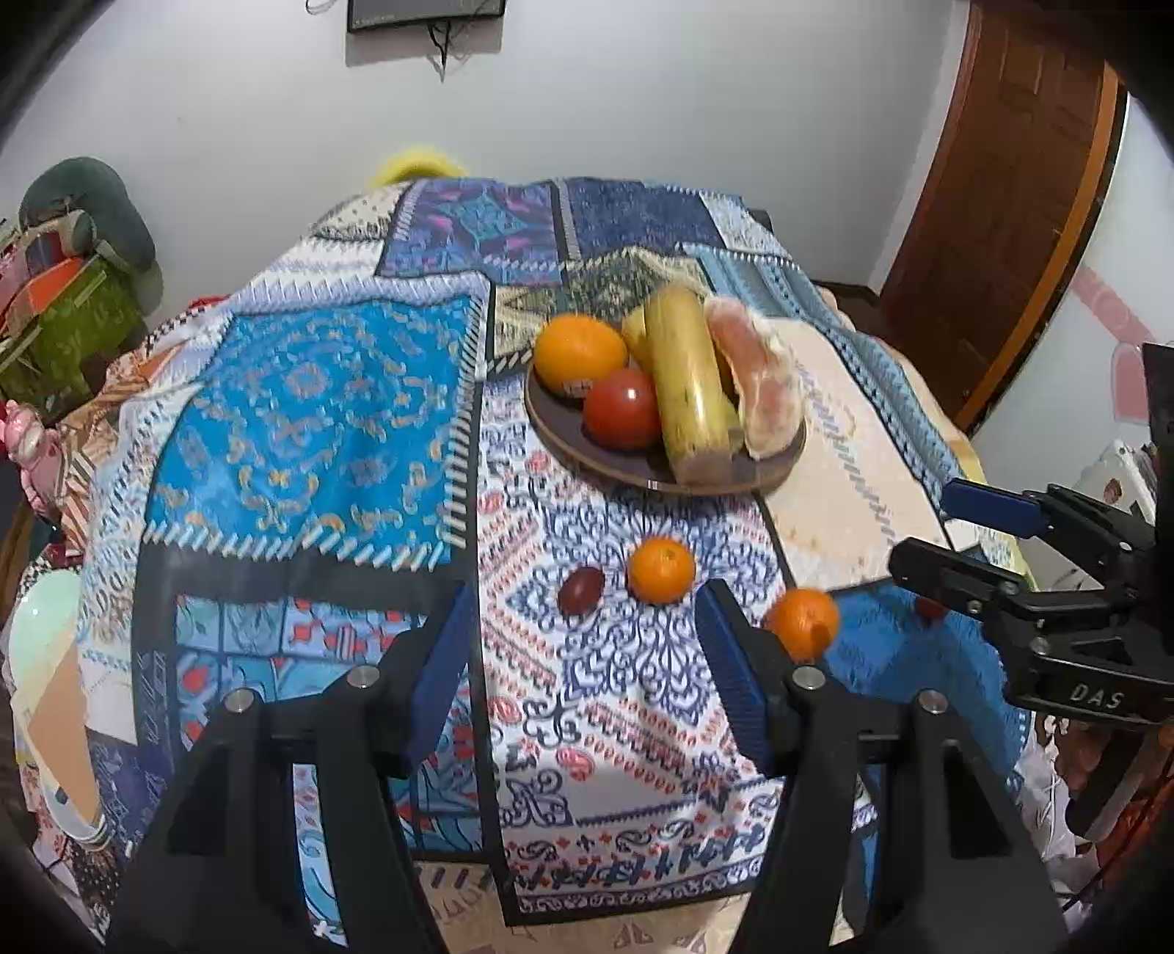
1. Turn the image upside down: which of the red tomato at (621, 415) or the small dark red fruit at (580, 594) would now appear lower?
the red tomato
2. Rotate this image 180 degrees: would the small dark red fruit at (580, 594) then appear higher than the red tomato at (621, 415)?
yes
